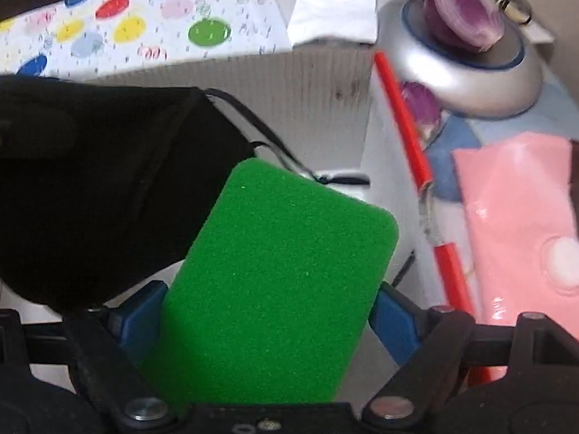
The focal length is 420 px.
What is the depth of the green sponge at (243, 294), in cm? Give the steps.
Actual span ~ 6.4 cm
Endpoints: (180, 268), (358, 341)
Span in the image = sqrt((358 - 180)**2 + (341 - 268)**2) = 192 px
Depth = focal length * actual span / span in the image = 420 * 6.4 / 192 = 14.0 cm
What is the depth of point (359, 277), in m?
0.136
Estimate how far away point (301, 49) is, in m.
0.205
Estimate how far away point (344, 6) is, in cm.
38.8
